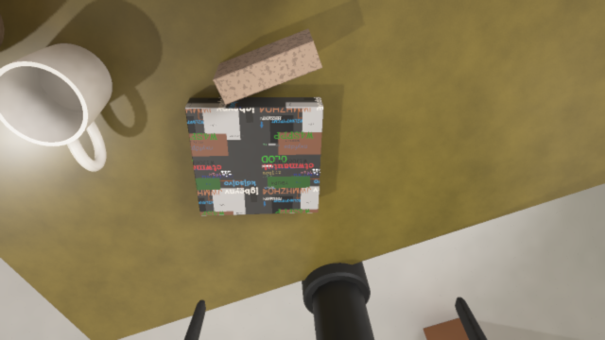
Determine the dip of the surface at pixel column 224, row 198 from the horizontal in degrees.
0°
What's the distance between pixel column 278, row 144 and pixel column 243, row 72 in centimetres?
8.6 cm
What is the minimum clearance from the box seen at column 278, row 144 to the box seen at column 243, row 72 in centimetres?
1.1 cm
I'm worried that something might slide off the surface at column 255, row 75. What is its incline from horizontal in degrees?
0°
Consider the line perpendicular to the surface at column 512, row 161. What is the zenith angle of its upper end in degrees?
0°
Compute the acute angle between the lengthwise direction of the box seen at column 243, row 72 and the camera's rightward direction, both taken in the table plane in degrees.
20°
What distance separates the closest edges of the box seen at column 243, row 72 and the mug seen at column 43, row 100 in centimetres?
10.0 cm
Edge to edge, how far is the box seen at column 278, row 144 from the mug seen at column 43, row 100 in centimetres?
7.0 cm
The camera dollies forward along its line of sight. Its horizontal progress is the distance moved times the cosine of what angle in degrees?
59°
